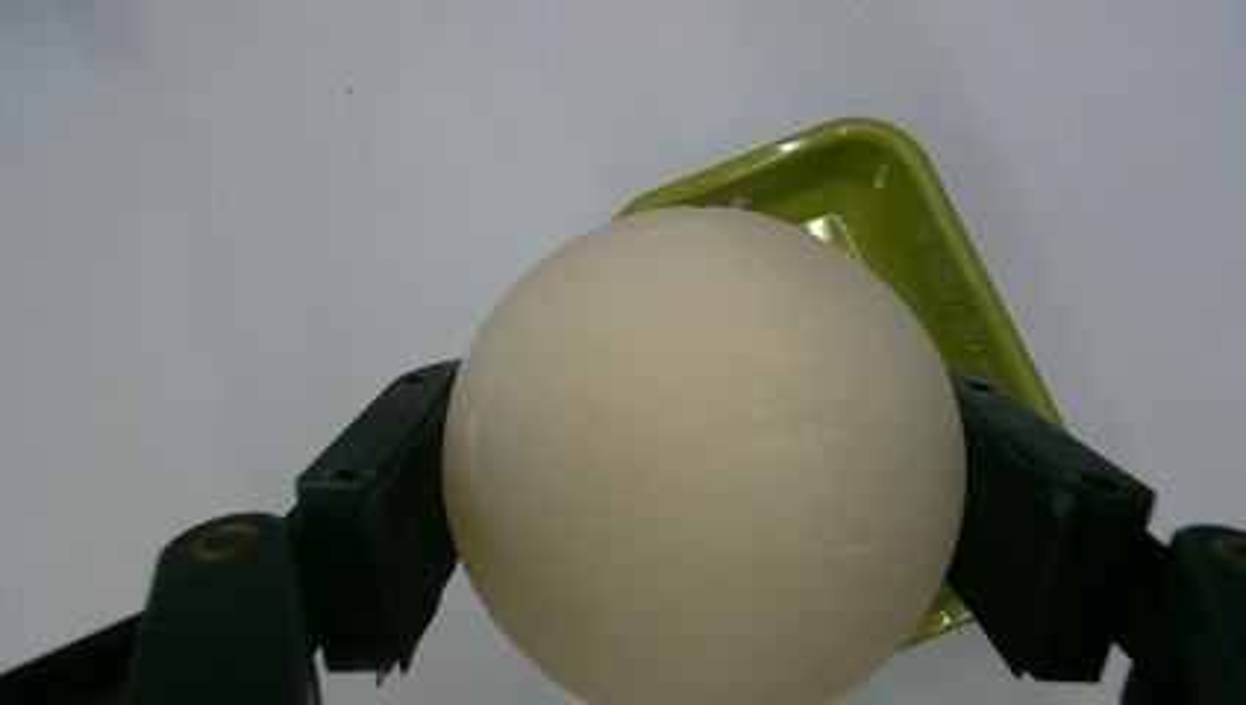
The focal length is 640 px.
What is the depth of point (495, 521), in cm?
7.1
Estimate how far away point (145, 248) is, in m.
0.221
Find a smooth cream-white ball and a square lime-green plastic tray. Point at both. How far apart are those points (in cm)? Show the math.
Smooth cream-white ball: pixel (706, 447), depth ≈ 6.7 cm
Square lime-green plastic tray: pixel (841, 180), depth ≈ 18.4 cm
Gap in the image plane ≈ 8.1 cm
Depth gap = 18.4 - 6.7 = 11.7 cm
Distance = √(gap in the image plane² + depth gap²) = √(8.1² + 11.7²) = 14.2 cm
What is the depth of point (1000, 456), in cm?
7.3
